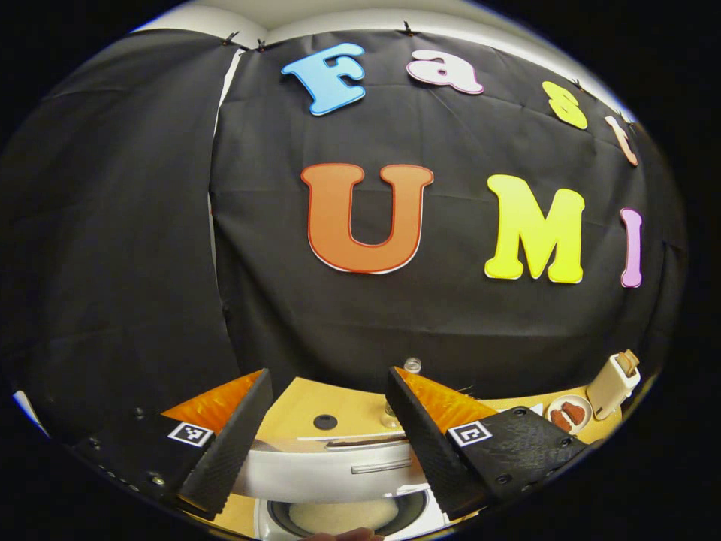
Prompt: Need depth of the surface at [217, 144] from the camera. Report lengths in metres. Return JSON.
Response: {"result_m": 0.571}

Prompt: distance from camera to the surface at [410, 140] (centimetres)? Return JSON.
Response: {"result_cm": 58.0}

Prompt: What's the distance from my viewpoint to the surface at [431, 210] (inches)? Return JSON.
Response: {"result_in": 22.0}

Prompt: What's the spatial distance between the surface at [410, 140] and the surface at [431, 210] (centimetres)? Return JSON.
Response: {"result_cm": 25.2}

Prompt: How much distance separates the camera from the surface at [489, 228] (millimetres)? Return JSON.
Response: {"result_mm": 551}

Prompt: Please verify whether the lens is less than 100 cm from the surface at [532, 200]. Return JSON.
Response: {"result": true}

